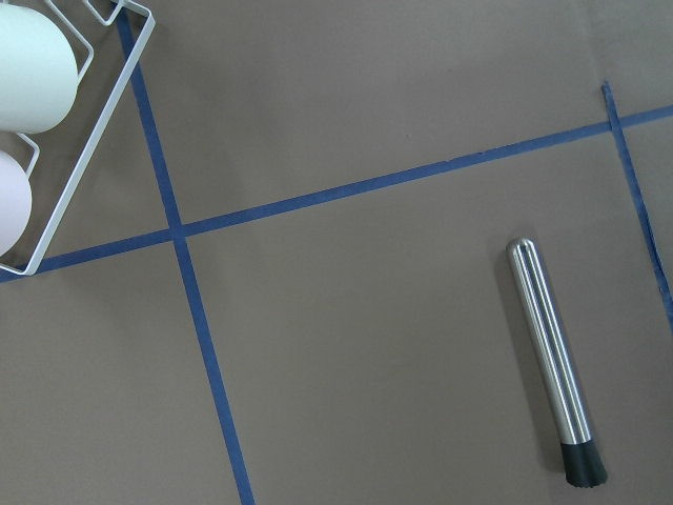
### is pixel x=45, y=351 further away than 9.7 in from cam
yes

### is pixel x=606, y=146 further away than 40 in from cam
no

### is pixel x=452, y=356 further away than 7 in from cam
yes

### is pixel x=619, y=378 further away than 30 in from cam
no

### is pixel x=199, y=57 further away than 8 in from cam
yes

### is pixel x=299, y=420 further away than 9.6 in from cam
yes

